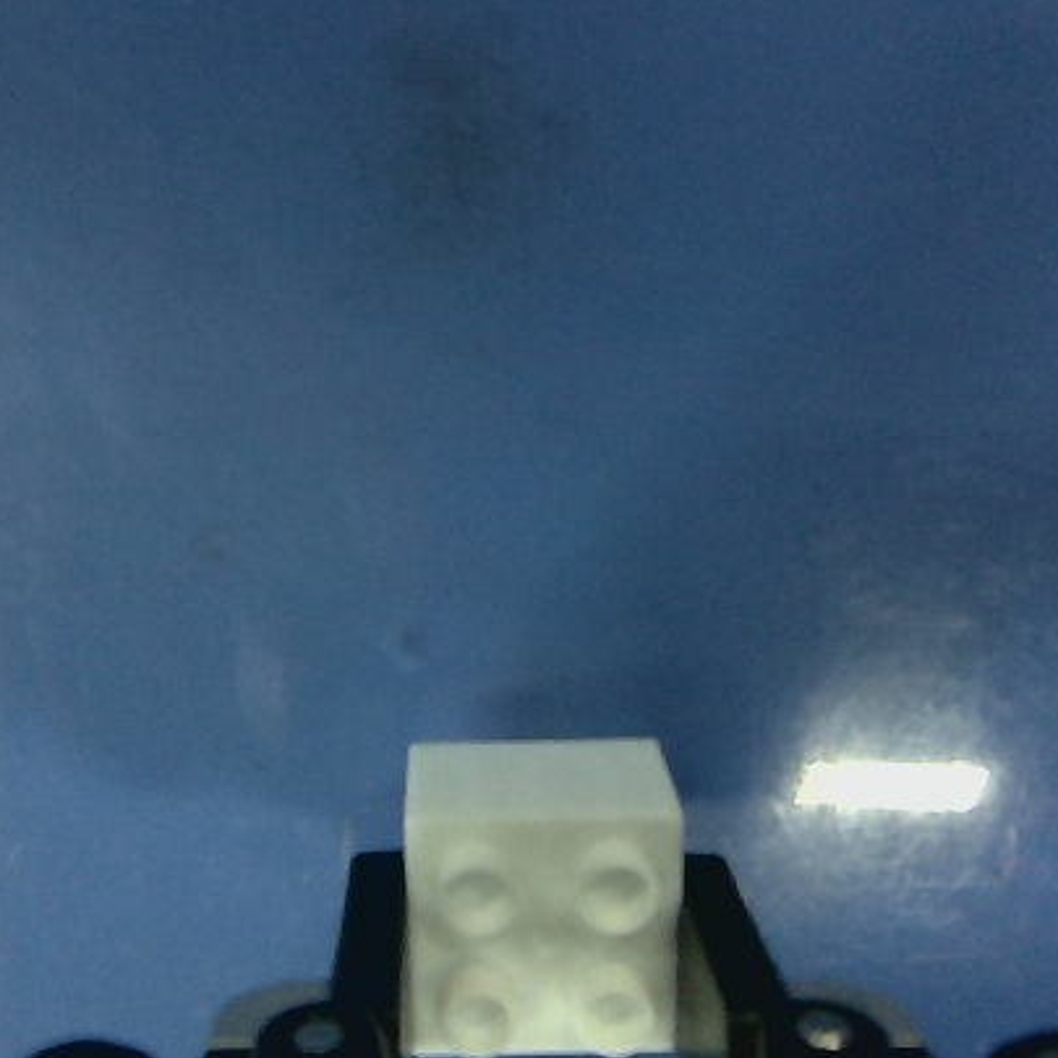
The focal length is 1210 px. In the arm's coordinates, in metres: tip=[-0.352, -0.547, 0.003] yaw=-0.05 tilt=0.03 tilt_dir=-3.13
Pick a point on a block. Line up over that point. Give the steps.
Block: at (539, 845)
Where the gripper would land: (550, 917)
Gap right in the image ≈ -0.001 m
Gap up in the image ≈ 0.018 m
Image right, in the arm's axes = (cos(yaw), sin(yaw)) = (cos(-0.05), sin(-0.05)) = (0.999, -0.050)
Image up, in the arm's axes = (-sin(yaw), cos(yaw)) = (0.050, 0.999)
Move = gap right × image right + gap up × image up = -0.001 × (0.999, -0.050) + 0.018 × (0.050, 0.999) = (0.000, 0.018) m
Goal = tip + move = (-0.352, -0.547) + (0.000, 0.018) = (-0.352, -0.529) m
Length of the move = √(0.000² + 0.018²) = 0.018 m
Lined up before moving (within 0.02 m)? 0.018 < 0.02, so yes
